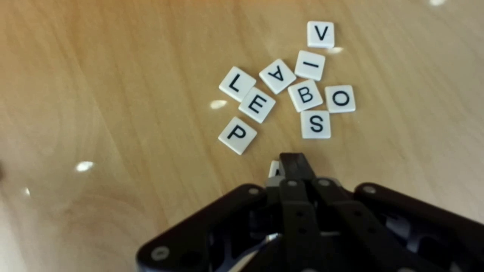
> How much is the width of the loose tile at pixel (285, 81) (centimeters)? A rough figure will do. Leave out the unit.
2
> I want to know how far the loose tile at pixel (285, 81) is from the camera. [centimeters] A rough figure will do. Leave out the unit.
19
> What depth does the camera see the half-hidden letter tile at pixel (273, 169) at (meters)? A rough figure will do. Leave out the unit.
0.18
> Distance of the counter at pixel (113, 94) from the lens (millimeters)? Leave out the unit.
184
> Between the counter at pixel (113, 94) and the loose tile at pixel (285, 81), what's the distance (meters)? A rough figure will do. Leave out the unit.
0.12
